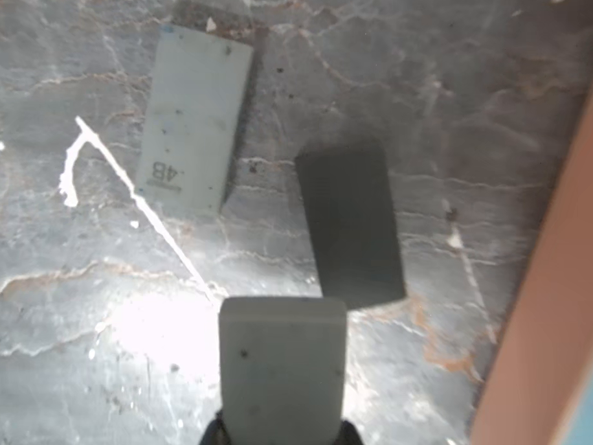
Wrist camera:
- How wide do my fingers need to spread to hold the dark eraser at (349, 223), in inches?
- 1.0in
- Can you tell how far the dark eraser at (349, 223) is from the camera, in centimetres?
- 13.1cm
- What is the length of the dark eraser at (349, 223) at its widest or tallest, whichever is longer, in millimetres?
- 49mm
